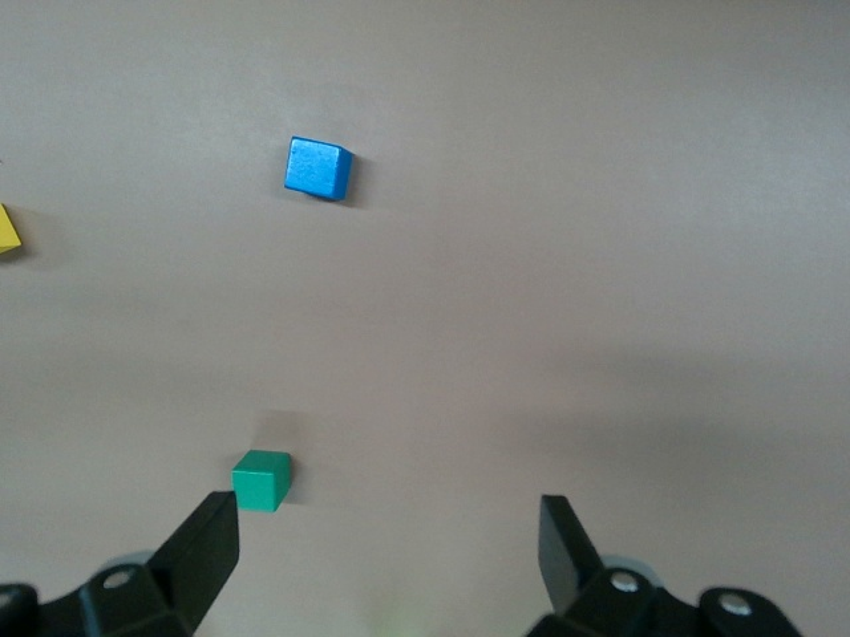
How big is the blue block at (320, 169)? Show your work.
Actual size ≈ 5.8 cm
Opposite edges: (288, 163), (348, 175)
Size in pixels = sqrt((348 - 288)^2 + (175 - 163)^2) = 61 px
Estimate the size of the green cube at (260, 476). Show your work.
Actual size ≈ 6.7 cm
Opposite edges: (260, 450), (260, 510)
Size in pixels = 510 - 450 = 60 px
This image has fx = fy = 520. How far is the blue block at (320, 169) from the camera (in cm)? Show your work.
Distance from the camera = focal length * actual size / size in pixels = 520 * 5.8 / 61 = 49.4 cm
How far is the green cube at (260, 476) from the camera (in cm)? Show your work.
Distance from the camera = focal length * actual size / size in pixels = 520 * 6.7 / 60 = 58.1 cm
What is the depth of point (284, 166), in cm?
54.0
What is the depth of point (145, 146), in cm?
54.5
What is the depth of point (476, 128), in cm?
52.0
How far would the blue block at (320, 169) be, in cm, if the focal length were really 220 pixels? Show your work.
Distance from the camera = focal length * actual size / size in pixels = 220 * 5.8 / 61 = 20.9 cm
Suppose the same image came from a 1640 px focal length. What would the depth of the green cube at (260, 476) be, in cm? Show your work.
Distance from the camera = focal length * actual size / size in pixels = 1640 * 6.7 / 60 = 183.1 cm
